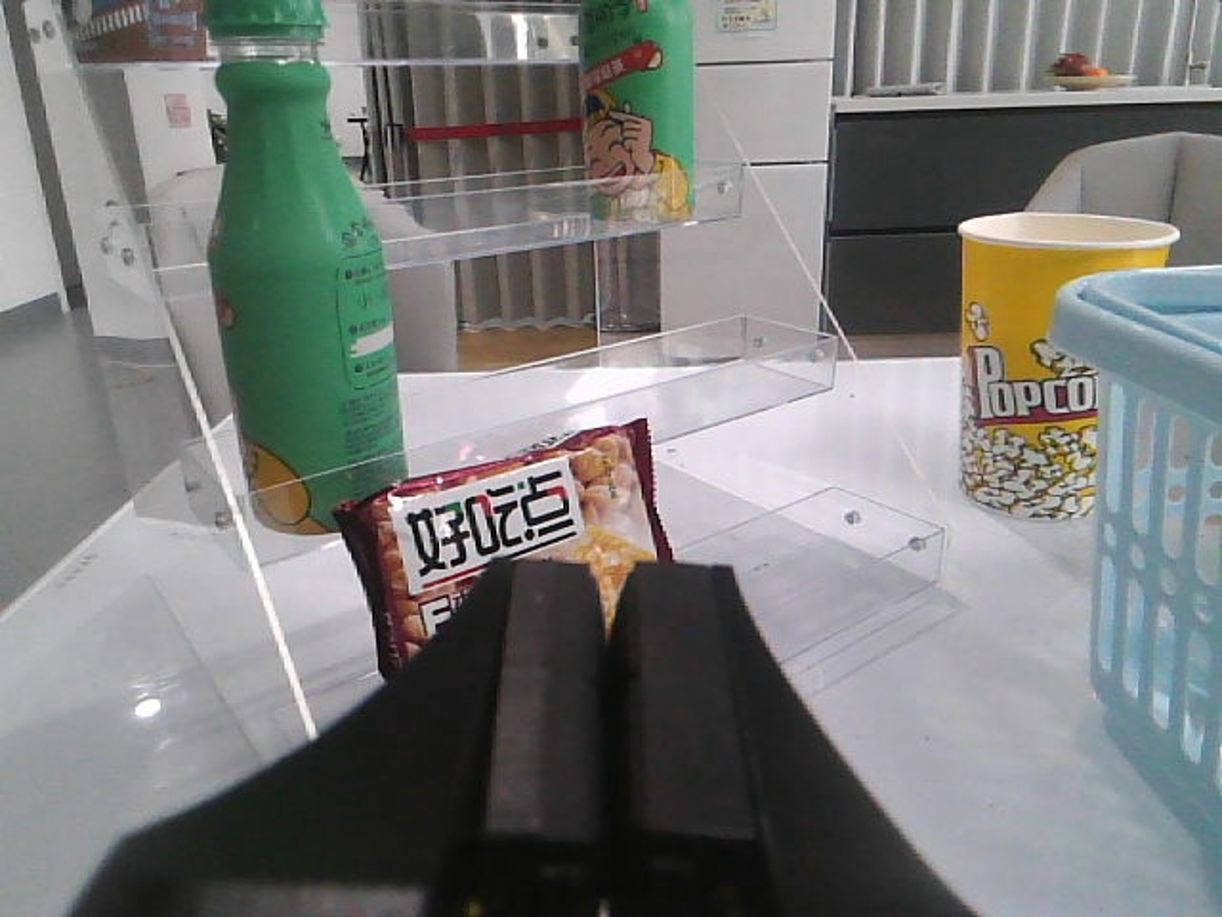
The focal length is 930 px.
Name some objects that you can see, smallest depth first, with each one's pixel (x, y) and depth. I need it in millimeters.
1. light blue plastic basket: [1154, 337], 308 mm
2. green bottle: [302, 300], 351 mm
3. brown snack bag: [417, 547], 351 mm
4. green can: [636, 56], 508 mm
5. yellow paper cup: [1030, 411], 568 mm
6. beige chair: [1175, 178], 1583 mm

